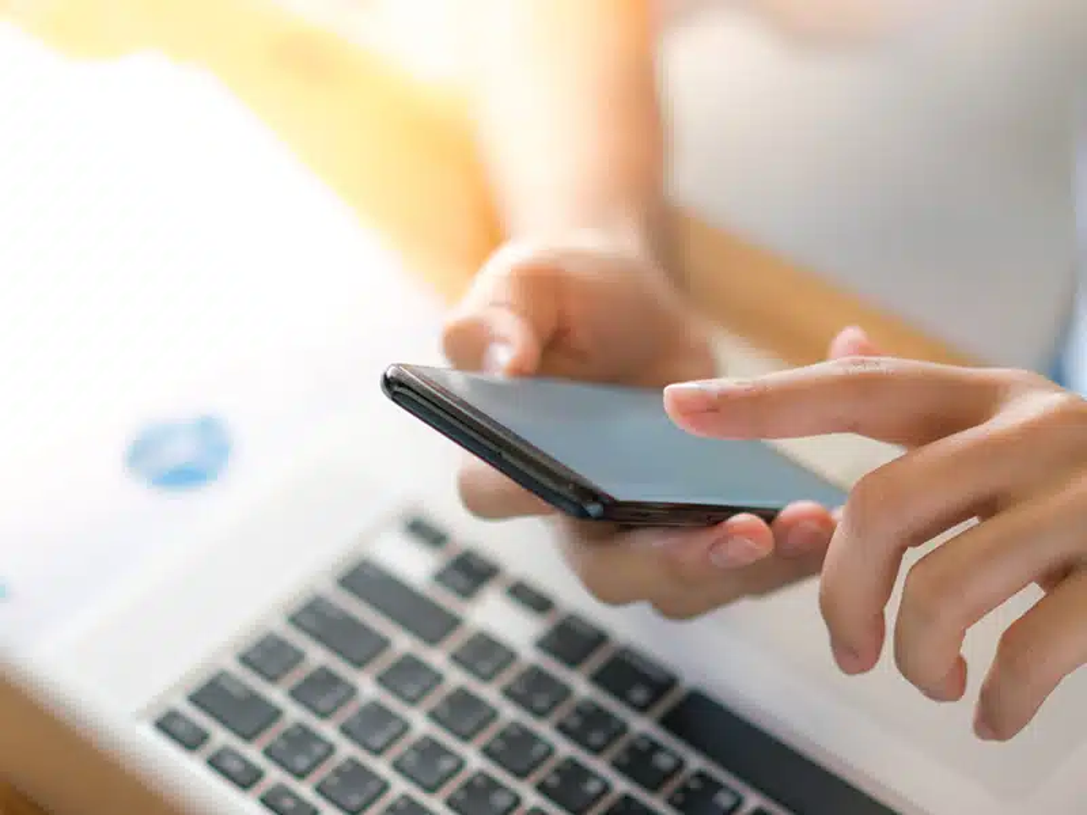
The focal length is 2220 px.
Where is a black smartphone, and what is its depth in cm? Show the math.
Position in the image: (602, 447)
Edge pixels: (382, 386), (839, 504)
Size in the image = sqrt((839 - 382)^2 + (504 - 386)^2) = 472 px
Real size ≈ 12.7 cm
Depth = focal length * real size / size in the image = 2220 * 12.7 / 472 = 59.7 cm
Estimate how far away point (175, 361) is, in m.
0.75
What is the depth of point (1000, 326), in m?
0.90
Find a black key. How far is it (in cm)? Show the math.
Position in the image: (400, 602)
Edge pixels: (348, 572), (450, 633)
Size in the image = sqrt((450 - 348)^2 + (633 - 572)^2) = 119 px
Real size ≈ 3.4 cm
Depth = focal length * real size / size in the image = 2220 * 3.4 / 119 = 63.4 cm
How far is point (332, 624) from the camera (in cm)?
63.6
